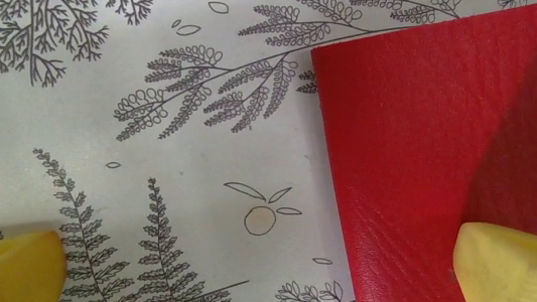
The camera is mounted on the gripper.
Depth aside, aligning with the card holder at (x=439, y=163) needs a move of 1.8 inches to the right and 0.6 inches up.
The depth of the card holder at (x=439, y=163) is 3.9 inches.
